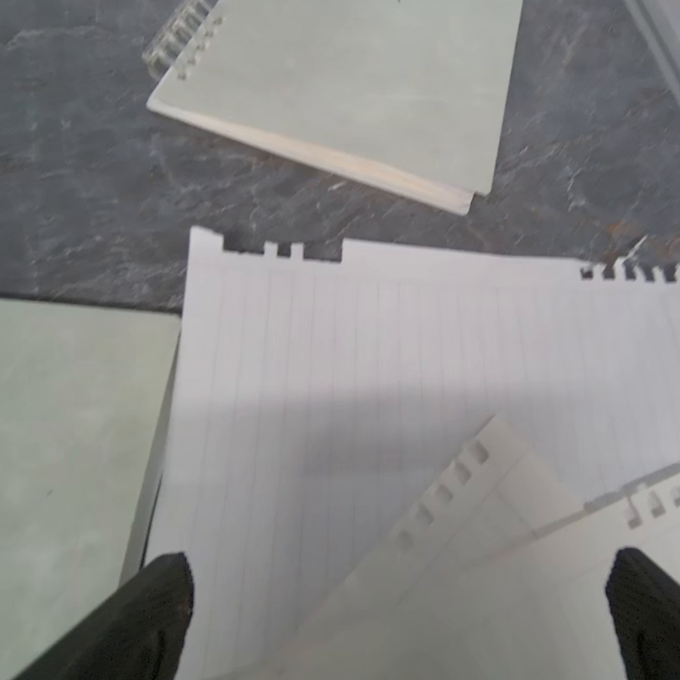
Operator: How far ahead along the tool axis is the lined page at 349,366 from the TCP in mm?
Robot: 75
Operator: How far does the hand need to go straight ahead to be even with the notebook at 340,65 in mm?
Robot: 182
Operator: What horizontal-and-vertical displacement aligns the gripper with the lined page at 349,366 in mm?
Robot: left: 18 / up: 10
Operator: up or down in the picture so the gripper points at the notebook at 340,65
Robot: up
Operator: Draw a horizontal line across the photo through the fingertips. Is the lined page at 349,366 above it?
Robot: yes
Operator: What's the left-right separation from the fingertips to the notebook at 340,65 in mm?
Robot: left: 29
